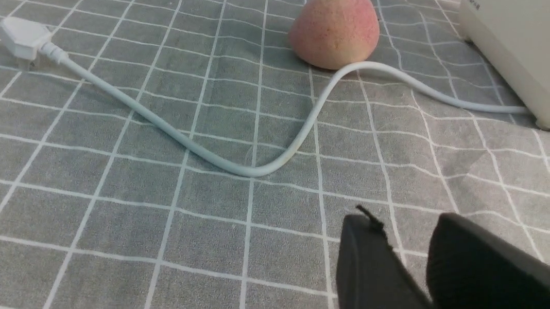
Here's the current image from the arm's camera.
- the plug @ 21,36 breadth: 3.1 cm
- lens-to-plug @ 21,36 distance: 34.0 cm
